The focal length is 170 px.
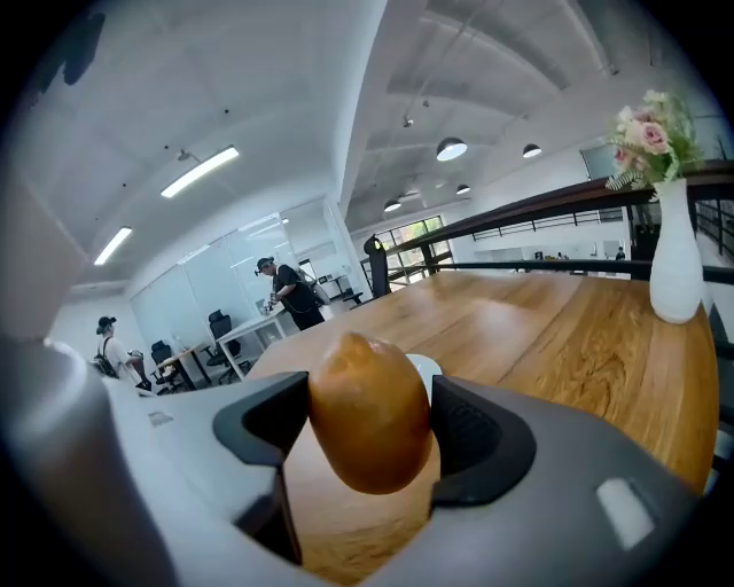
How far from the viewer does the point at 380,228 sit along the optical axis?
19.511 feet

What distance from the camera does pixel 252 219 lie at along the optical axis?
281.8cm

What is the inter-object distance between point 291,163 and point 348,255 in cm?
216.4

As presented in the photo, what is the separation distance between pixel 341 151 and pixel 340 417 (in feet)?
8.466

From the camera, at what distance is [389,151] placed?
3.667m

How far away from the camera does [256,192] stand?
2.748m

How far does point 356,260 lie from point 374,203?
3.700 m

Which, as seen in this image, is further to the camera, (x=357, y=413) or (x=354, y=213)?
(x=354, y=213)

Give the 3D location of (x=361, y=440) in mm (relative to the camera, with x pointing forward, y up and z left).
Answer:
(64, -67, 3)

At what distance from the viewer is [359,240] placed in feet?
19.195

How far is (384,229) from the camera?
5974 mm

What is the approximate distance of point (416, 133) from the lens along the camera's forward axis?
10.266 feet

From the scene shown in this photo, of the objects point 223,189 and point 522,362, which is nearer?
point 522,362

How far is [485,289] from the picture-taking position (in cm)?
50.4

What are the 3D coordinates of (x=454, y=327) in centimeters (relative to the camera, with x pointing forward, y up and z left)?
(38.4, -8.6, -20.6)

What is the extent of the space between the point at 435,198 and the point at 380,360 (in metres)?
6.881

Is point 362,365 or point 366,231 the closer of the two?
point 362,365

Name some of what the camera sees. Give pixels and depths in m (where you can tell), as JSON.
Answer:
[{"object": "roll", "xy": [367, 411], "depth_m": 0.067}, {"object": "plate", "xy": [429, 369], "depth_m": 0.272}, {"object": "vase", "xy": [674, 269]}]
